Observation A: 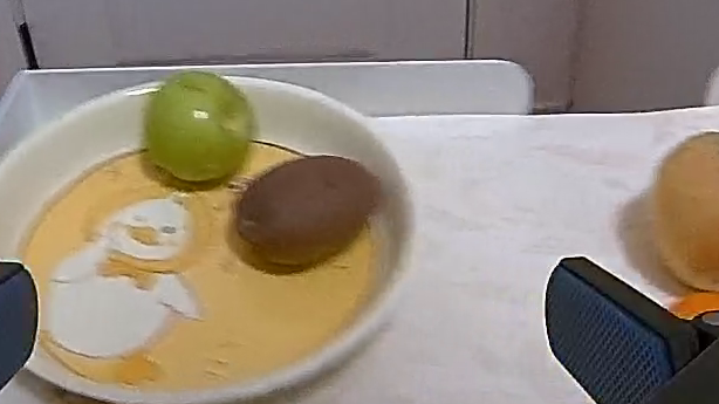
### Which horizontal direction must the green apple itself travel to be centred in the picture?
right

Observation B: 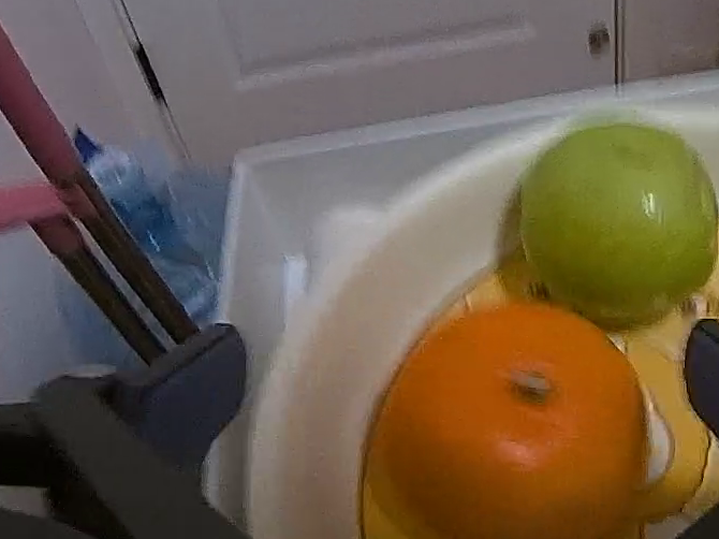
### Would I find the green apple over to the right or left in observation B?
right

